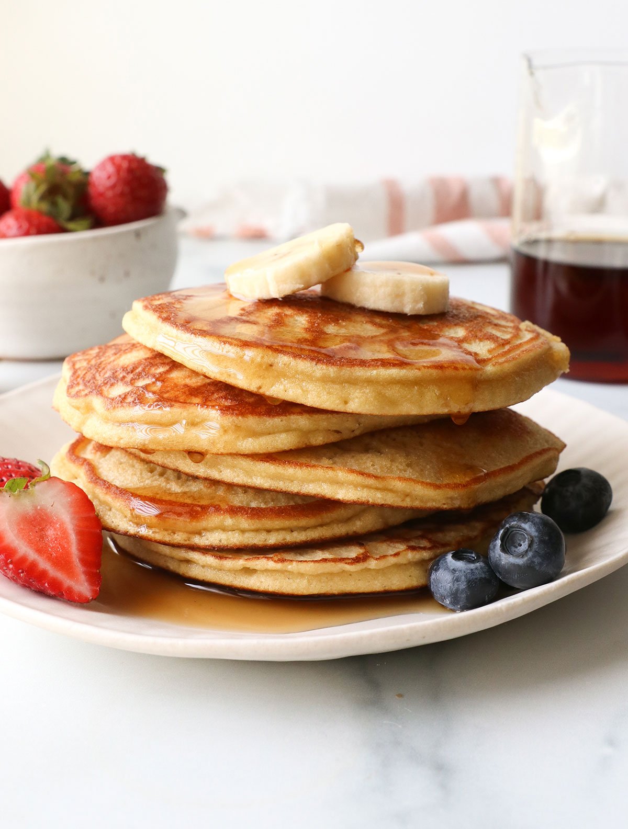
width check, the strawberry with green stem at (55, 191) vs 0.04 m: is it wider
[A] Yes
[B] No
[B]
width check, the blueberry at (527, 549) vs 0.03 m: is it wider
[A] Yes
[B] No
[B]
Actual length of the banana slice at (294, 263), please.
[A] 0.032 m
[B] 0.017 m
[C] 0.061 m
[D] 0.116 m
[A]
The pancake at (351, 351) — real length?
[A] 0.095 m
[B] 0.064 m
[A]
